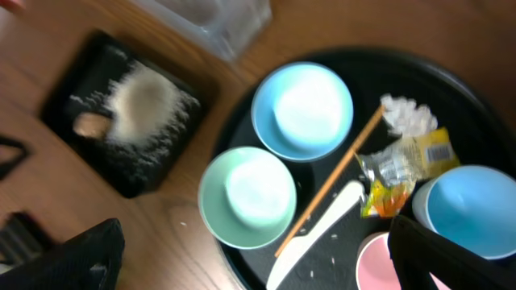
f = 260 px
Input: how far up or down should you move the gripper, in its own frame, to line up on the round tray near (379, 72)? Measure in mm. Roughly is fine.
Output: up by 14 mm
Input: side-to-side offset of the chopstick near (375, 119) from fingertips
A. right by 153 mm
B. left by 153 mm
Output: A. right by 153 mm
Input: Quick check: fingertips to the chopstick, along the approach axis, how far?
A. 250 mm
B. 454 mm
Output: A. 250 mm
Input: Would the hand remain short of the round tray following a 100 mm forward move along its axis?
A. No
B. Yes
Output: B. Yes
Input: Moving forward 58 mm along where it's aimed, does the hand stay short of the blue cup near (464, 202)?
A. Yes
B. No
Output: A. Yes
